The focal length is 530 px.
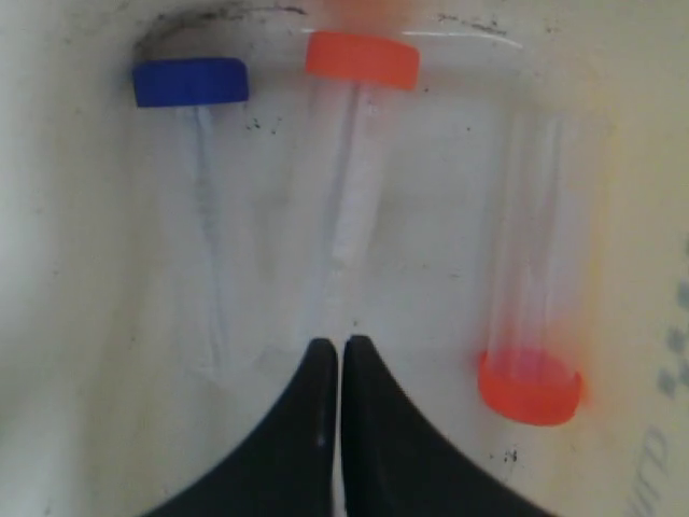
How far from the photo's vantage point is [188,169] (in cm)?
18.8

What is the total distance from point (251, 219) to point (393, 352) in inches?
2.92

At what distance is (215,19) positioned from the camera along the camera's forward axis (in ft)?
0.563

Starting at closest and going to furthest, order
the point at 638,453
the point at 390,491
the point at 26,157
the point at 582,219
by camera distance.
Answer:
the point at 390,491 < the point at 26,157 < the point at 638,453 < the point at 582,219

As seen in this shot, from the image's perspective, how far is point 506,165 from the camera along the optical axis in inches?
7.18

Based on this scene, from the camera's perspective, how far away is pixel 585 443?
188mm

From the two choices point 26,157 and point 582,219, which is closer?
point 26,157

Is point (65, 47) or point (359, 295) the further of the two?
point (359, 295)

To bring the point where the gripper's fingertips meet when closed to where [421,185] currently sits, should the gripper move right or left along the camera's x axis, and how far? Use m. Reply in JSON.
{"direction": "right", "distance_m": 0.028}

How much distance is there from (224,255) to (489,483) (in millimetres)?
145

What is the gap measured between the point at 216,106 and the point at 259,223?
4.3cm

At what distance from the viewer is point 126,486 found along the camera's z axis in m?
0.204

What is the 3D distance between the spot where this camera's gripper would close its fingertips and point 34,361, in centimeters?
8.2

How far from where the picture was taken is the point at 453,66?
17.6cm

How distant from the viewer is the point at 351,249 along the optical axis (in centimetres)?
19.3

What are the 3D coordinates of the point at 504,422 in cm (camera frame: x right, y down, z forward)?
(6.3, 7.3, 21.0)

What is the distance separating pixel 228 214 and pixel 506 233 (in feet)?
0.326

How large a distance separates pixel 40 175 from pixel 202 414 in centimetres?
11.9

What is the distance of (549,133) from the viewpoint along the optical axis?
17.8 centimetres

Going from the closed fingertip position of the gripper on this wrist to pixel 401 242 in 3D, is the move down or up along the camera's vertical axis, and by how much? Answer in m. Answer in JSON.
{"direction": "up", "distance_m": 0.029}

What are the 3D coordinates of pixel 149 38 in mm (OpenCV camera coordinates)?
(-59, -60, 162)

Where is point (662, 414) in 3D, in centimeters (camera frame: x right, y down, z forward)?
(8.7, 4.8, 14.6)

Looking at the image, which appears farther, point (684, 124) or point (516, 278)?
point (516, 278)

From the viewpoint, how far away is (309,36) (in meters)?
0.175

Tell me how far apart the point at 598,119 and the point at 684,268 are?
0.194ft

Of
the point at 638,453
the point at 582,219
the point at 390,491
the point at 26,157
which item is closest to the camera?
the point at 390,491

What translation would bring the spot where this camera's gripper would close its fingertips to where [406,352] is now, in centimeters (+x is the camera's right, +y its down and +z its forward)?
(2.5, 1.3, 8.3)
